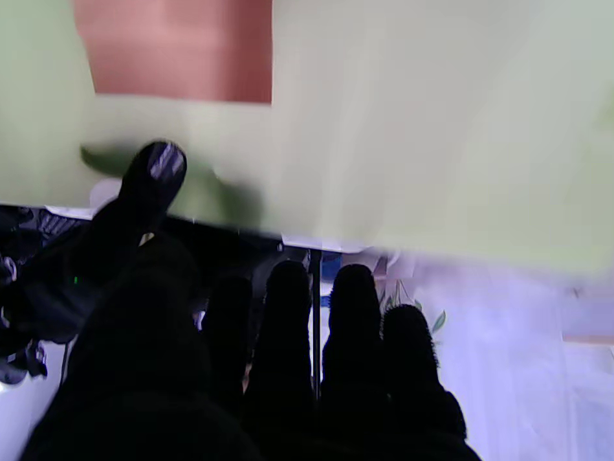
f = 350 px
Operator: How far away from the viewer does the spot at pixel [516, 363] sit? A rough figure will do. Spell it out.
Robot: Fifty-two centimetres
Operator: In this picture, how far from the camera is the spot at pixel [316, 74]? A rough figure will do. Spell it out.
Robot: Fourteen centimetres
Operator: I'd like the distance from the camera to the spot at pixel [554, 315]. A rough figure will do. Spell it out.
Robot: Forty-nine centimetres
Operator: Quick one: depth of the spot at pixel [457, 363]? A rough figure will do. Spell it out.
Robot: Fifty-nine centimetres
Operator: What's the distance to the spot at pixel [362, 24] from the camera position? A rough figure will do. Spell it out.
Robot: Thirteen centimetres
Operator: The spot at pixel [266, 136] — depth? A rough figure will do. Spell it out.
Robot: Fifteen centimetres
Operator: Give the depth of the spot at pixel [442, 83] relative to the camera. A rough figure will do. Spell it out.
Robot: Fourteen centimetres
